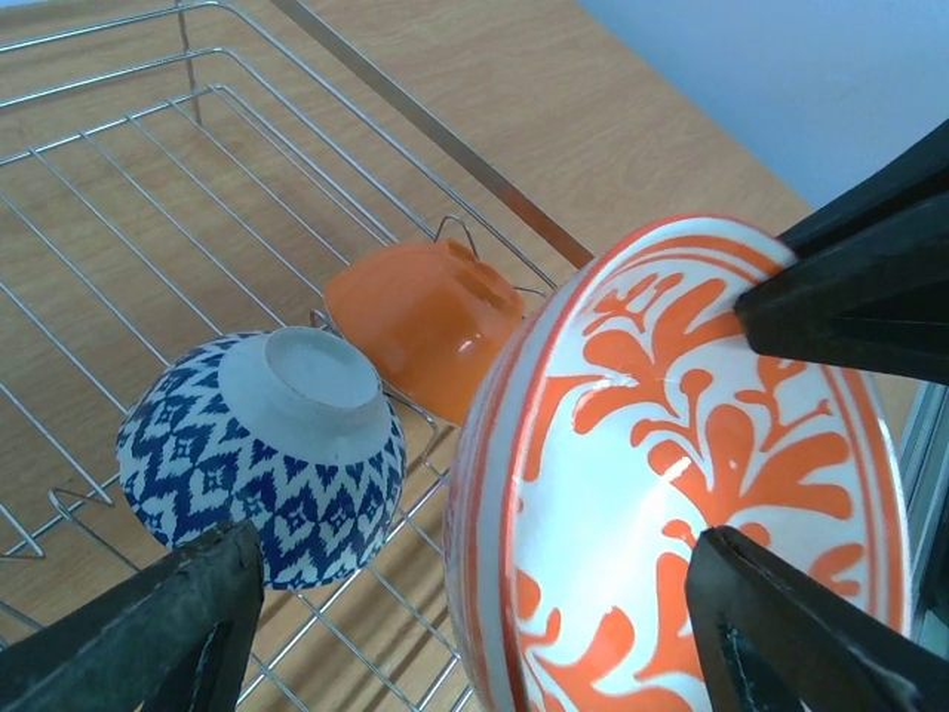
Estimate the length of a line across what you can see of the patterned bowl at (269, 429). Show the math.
Physical size ≈ 10.1 cm
Edge pixels: (143, 398), (398, 499)
Size in the image = √((398 − 143)² + (499 − 398)²) = 274 px
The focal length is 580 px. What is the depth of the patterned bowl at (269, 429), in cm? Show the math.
Depth = focal length × physical size ÷ size in the image = 580 × 10.1 ÷ 274 = 21.4 cm
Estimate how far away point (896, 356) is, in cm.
11.3
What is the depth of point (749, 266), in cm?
12.0
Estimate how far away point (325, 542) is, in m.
0.203
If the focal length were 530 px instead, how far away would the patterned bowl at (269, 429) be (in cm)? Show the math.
Depth = focal length × physical size ÷ size in the image = 530 × 10.1 ÷ 274 = 19.5 cm
